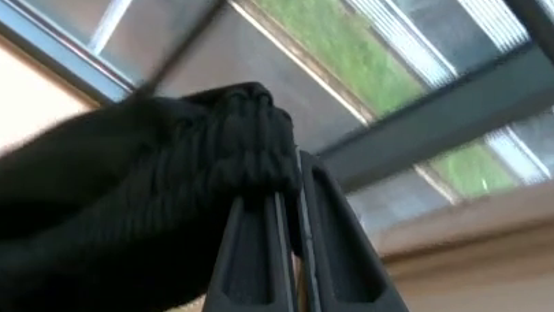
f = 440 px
**Check which of the surface at (412, 85) and the surface at (420, 297) is farther from the camera. Return JSON.**
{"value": "surface at (420, 297)"}

**Check which of the surface at (88, 6) and the surface at (349, 3) is farther from the camera. Return JSON.**
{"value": "surface at (88, 6)"}

**Tell me the distance from the viewpoint to the surface at (3, 136). Report lengths in cm. Return JSON.**
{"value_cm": 108.0}

**the depth at the surface at (402, 159), in cm? Return JSON.**
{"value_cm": 102.3}

**In this photo, does the surface at (290, 32) lie less than 200 centimeters from the point the shot was taken from? Return JSON.**
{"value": true}

**Distance between the surface at (402, 159) and the surface at (290, 32) please
Report lengths in cm. Return JSON.**
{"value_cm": 38.9}

**The surface at (88, 6) and the surface at (349, 3): distance, in cm? Return JSON.**
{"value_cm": 67.0}

**Roughly how far is the surface at (412, 85) from the surface at (420, 297) in the actual scene, in cm? Return JSON.**
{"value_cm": 59.8}

